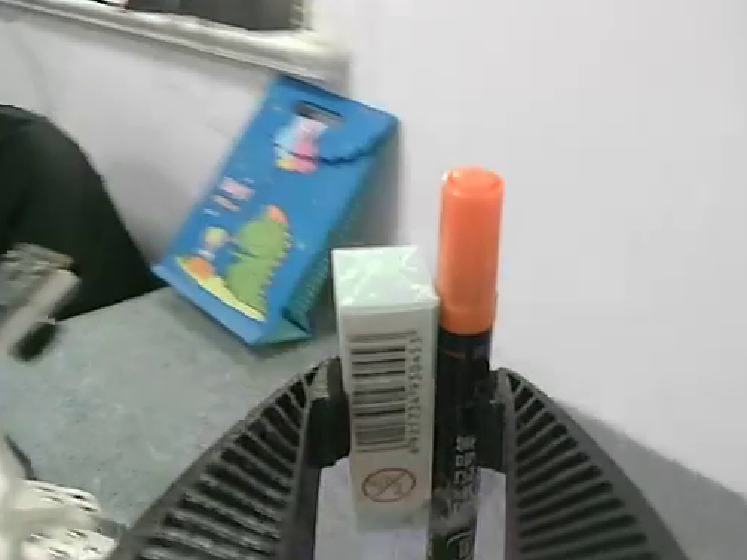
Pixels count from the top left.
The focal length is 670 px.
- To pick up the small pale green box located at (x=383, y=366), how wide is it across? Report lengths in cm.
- Approx. 1.6 cm.
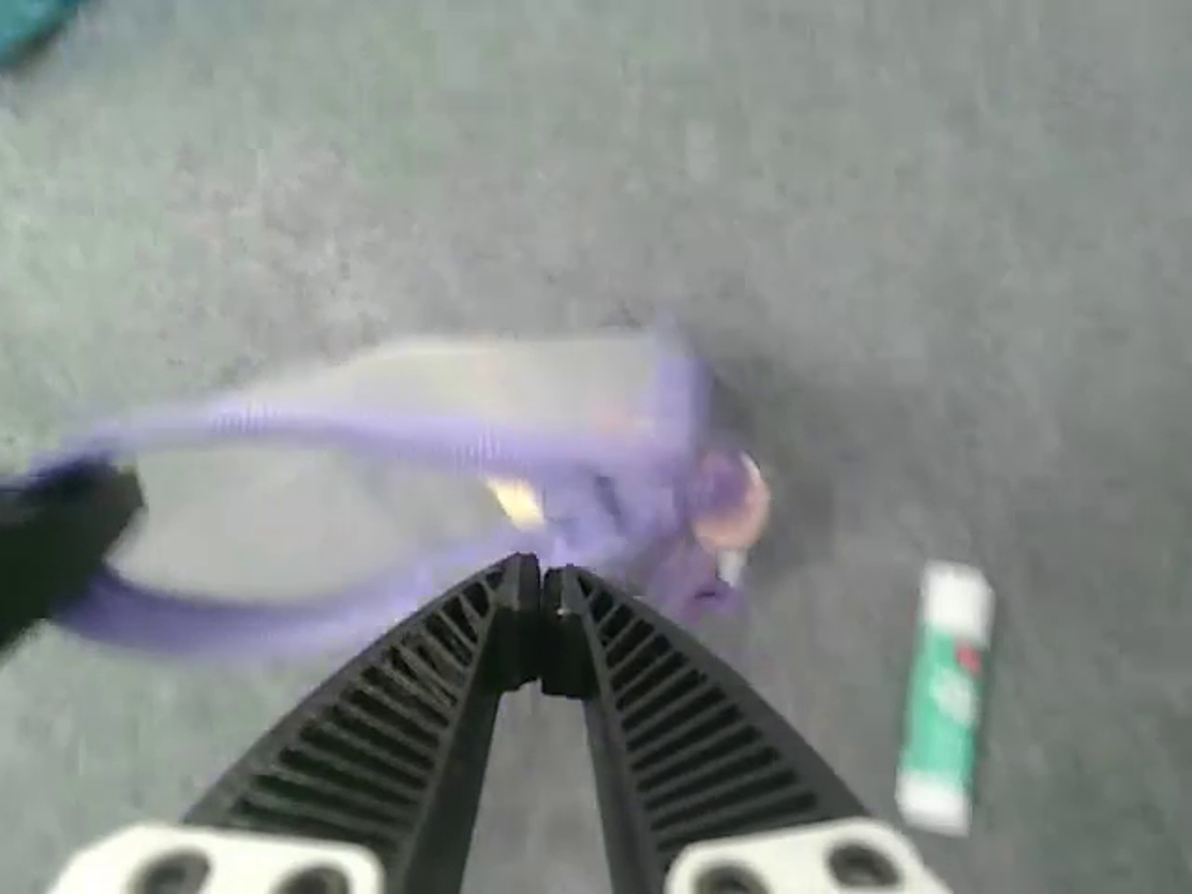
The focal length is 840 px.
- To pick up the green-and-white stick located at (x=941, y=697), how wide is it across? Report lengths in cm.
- Approx. 2.4 cm.
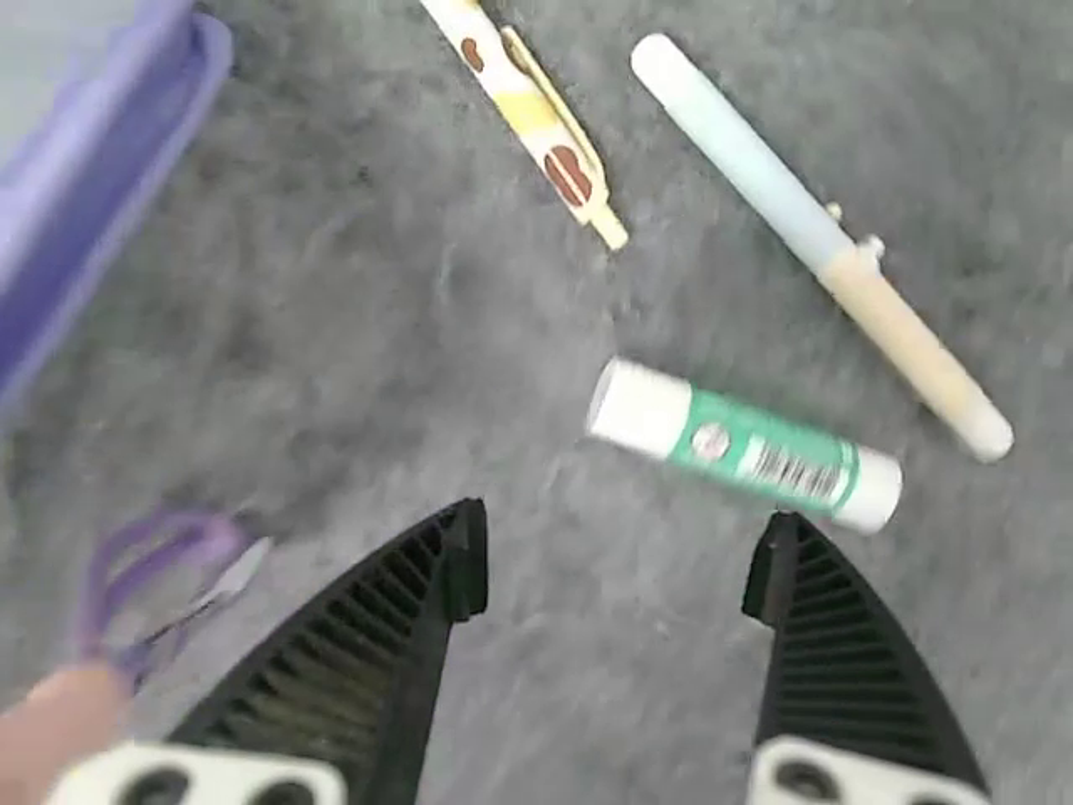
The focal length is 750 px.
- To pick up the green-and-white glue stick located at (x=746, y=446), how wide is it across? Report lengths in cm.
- Approx. 2.2 cm.
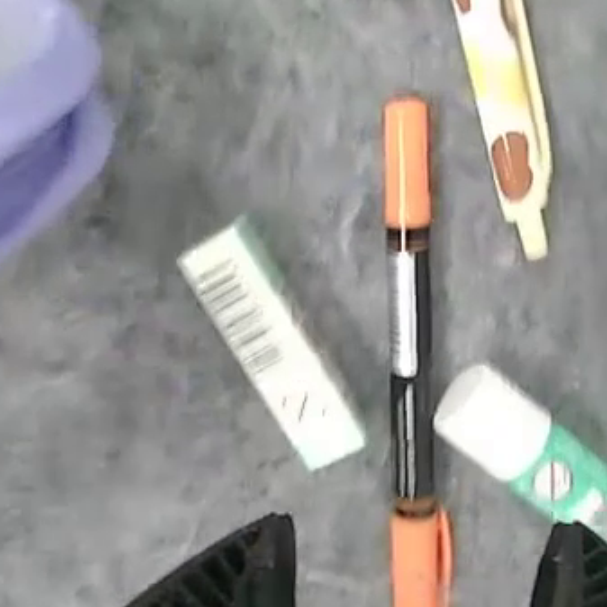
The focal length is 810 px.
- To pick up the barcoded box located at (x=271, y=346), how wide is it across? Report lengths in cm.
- Approx. 1.8 cm.
